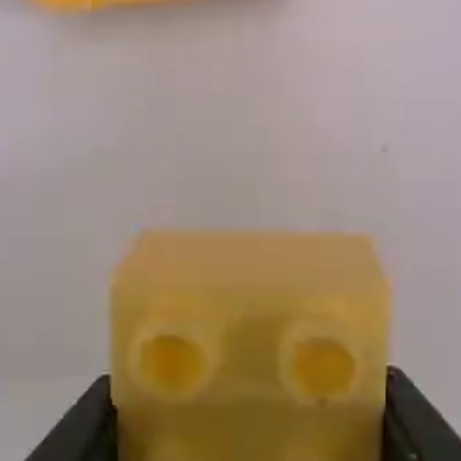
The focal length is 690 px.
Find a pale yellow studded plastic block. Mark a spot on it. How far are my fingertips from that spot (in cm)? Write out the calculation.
Where the fingertips would meet: pixel (249, 407), depth ~ 9.5 cm
Pale yellow studded plastic block: pixel (249, 346), depth ~ 7.7 cm
Forward = object depth - fingertip depth = 7.7 - 9.5 = -1.8 cm
Right of the fingertips ~ 0.0 cm
Down from the fingertips ~ -1.3 cm
Total distance = sqrt(forward**2 + right**2 + down**2) = sqrt((-1.8)**2 + 0.0**2 + (-1.3)**2) = 2.2 cm
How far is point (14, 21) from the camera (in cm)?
13.9
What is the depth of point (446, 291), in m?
0.154
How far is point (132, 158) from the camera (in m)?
0.145
